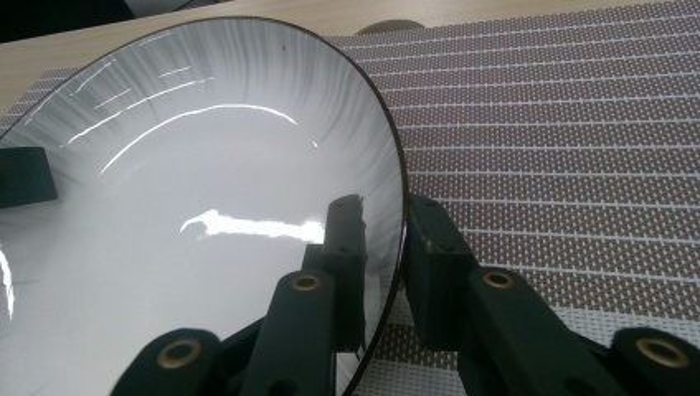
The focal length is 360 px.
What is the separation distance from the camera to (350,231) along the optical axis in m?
0.08

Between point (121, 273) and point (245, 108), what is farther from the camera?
point (245, 108)

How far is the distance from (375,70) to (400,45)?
23 mm

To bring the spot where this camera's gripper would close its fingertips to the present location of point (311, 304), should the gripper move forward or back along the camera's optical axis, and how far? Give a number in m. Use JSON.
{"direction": "back", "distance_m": 0.056}

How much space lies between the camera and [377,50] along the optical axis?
0.20 metres

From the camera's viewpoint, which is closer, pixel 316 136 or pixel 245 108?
pixel 316 136

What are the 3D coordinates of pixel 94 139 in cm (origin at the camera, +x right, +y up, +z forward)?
(-11.7, 2.7, 16.4)

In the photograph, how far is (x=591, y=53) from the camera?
165mm

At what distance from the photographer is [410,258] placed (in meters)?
0.08

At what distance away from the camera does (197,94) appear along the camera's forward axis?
171mm

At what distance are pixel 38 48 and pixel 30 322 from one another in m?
0.31

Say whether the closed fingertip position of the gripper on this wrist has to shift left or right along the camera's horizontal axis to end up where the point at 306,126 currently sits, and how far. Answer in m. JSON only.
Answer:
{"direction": "left", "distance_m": 0.027}

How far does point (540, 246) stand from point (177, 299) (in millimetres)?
129

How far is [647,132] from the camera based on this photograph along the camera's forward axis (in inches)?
5.37

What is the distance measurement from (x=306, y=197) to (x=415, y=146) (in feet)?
0.19

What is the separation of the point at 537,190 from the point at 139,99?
18.1cm

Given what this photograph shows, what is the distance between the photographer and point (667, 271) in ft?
0.36

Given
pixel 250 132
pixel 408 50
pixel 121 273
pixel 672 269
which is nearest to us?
pixel 672 269

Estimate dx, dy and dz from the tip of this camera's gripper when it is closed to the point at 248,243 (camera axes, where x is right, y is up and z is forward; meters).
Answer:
(-0.046, -0.010, 0.018)

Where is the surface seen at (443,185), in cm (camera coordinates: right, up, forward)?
(3.8, 0.5, 14.5)

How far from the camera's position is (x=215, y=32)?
15.6 cm

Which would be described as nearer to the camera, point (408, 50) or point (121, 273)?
point (121, 273)

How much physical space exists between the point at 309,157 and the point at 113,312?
92 millimetres

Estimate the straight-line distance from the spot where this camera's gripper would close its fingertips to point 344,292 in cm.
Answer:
4.6

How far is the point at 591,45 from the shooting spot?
0.17 metres

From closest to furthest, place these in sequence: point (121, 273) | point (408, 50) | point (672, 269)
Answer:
point (672, 269), point (121, 273), point (408, 50)

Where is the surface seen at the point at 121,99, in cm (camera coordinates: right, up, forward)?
(-10.8, 4.6, 16.8)
